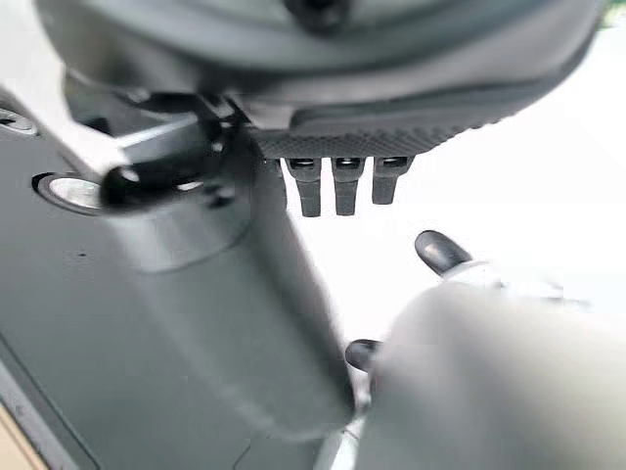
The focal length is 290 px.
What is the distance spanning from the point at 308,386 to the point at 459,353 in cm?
5.6

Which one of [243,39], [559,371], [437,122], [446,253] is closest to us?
[243,39]

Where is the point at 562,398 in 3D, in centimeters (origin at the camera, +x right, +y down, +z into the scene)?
(9.8, 6.1, 11.5)

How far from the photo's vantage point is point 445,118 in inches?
2.48

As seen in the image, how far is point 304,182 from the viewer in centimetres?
15.8

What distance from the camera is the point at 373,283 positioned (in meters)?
0.599

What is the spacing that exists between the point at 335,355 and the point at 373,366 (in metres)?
0.037

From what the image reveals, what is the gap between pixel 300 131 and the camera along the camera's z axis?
2.83 inches

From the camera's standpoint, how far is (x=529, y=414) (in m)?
0.108

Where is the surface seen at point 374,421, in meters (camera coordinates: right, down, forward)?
(0.018, 0.054, 0.089)

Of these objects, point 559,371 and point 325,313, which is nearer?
point 325,313

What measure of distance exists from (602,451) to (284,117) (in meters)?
0.110

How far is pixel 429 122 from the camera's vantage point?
0.064 meters

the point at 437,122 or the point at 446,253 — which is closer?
the point at 437,122

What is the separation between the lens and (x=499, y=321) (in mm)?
122

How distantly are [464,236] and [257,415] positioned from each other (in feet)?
1.817

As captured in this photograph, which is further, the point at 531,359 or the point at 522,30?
the point at 531,359

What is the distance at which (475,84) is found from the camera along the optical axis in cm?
5.3

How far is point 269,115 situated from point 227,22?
0.022m

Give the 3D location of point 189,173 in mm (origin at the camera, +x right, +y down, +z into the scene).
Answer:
(-23, -13, 55)

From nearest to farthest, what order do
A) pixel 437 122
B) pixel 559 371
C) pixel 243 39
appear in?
pixel 243 39 < pixel 437 122 < pixel 559 371

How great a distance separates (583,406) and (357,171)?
133 mm

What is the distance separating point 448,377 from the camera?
9.0 cm
